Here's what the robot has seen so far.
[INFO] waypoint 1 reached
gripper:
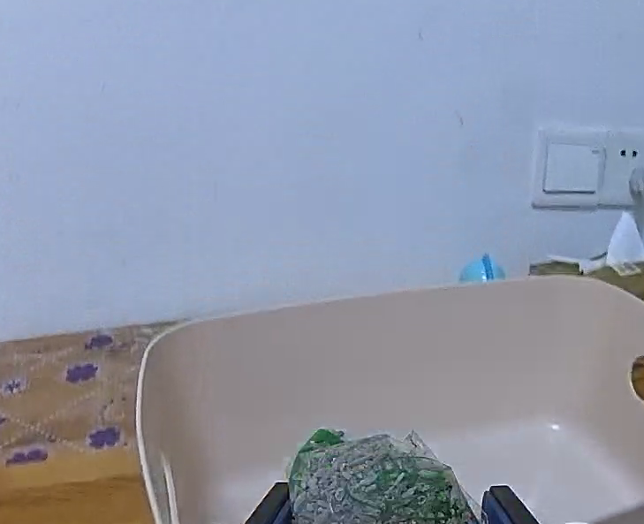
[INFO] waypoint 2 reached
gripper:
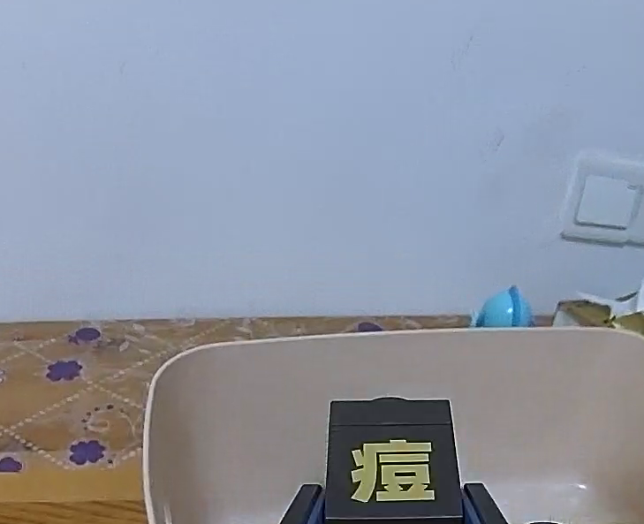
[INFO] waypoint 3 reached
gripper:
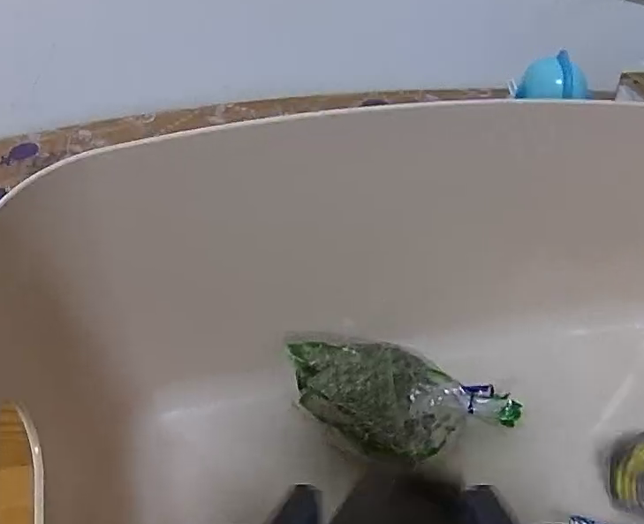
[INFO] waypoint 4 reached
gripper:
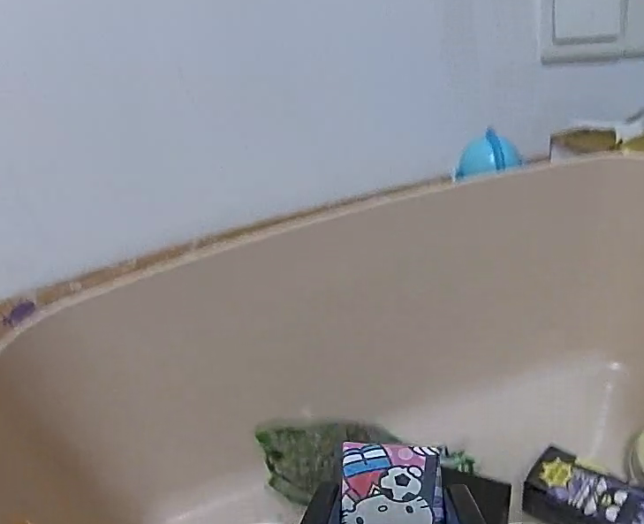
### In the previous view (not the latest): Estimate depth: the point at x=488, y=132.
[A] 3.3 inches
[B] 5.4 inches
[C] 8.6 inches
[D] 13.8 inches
C

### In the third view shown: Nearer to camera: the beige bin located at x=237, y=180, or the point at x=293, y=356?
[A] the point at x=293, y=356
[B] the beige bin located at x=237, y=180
B

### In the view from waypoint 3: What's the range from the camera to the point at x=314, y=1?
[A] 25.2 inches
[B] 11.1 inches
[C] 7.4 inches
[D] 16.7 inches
D

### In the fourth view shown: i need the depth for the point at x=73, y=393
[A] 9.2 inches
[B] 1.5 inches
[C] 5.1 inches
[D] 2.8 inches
A

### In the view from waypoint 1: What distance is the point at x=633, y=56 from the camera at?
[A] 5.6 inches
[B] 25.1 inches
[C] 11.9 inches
B

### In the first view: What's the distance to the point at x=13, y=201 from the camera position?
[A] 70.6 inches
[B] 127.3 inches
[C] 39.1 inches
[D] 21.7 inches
D

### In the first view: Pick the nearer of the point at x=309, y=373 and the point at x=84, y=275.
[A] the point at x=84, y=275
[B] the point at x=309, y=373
B

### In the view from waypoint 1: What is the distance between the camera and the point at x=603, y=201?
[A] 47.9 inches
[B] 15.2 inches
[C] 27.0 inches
C

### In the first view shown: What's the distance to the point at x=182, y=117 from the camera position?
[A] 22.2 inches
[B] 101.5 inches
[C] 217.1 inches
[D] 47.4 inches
A

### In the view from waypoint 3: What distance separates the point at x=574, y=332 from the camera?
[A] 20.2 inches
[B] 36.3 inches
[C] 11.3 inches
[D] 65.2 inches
C

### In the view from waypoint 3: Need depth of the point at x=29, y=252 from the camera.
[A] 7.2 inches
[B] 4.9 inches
A

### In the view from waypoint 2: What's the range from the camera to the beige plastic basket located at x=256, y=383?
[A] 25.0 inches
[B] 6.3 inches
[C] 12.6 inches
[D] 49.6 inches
C

